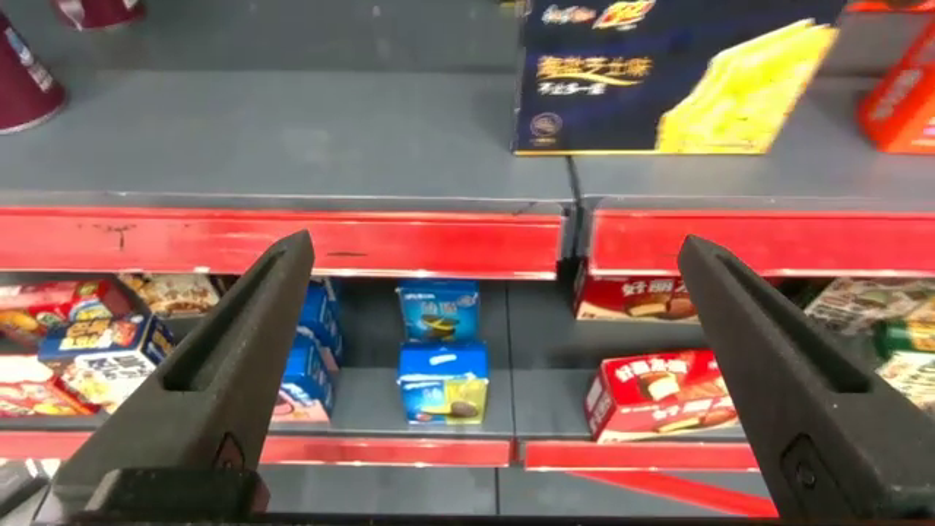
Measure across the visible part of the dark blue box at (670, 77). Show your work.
Real size ≈ 15.3 cm
Edge pixels: (519, 77), (811, 77)
Size in pixels = 811 - 519 = 292 px
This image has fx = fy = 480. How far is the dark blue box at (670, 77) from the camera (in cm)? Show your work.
Distance = focal length × real size / size in pixels = 480 × 15.3 / 292 = 25.2 cm
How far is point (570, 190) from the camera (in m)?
0.27
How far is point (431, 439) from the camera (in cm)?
59.7
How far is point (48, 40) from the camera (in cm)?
40.2
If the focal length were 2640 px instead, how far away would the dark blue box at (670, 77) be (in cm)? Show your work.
Distance = focal length × real size / size in pixels = 2640 × 15.3 / 292 = 138.3 cm
